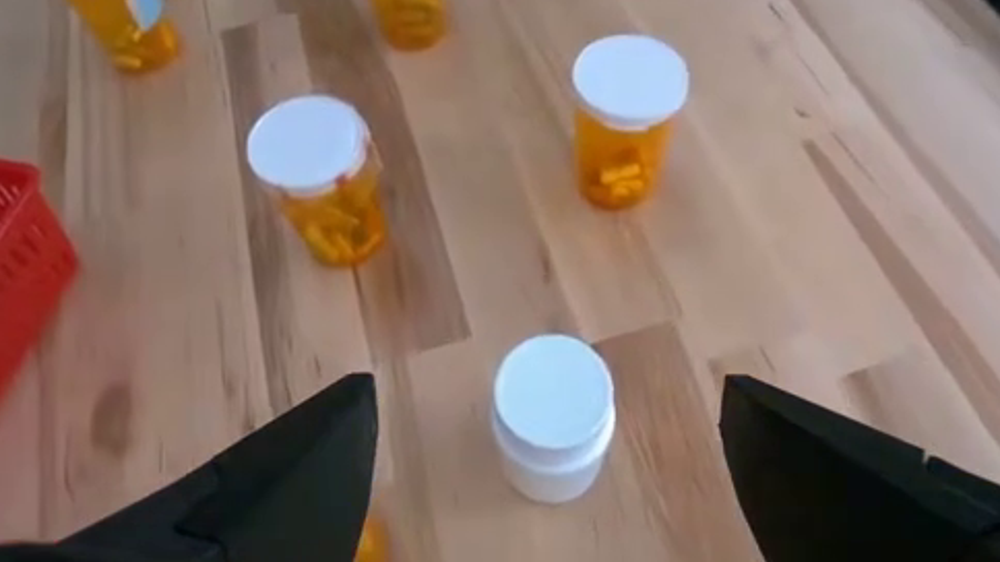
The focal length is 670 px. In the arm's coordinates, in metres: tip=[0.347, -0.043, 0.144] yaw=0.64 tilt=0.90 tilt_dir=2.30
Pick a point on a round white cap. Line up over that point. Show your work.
Round white cap: pixel (629, 73)
Where the gripper would land: (568, 555)
Error right in the picture ≈ 0.032 m
Error up in the picture ≈ 0.166 m
Picture right, in the arm's axes = (cos(yaw), sin(yaw)) = (cos(0.64), sin(0.64)) = (0.802, 0.597)
Picture up, in the arm's axes = (-sin(yaw), cos(yaw)) = (-0.597, 0.802)
Move = error right * picture right + error up * picture up = 0.032 * (0.802, 0.597) + 0.166 * (-0.597, 0.802) = (-0.073, 0.152) m
Goal = tip + move = (0.347, -0.043) + (-0.073, 0.152) = (0.274, 0.109) m
Length of the move = sqrt((-0.073)^2 + 0.152^2) = 0.169 m
Lined up to begin with (within 0.02 m)? 0.169 >= 0.02, so no
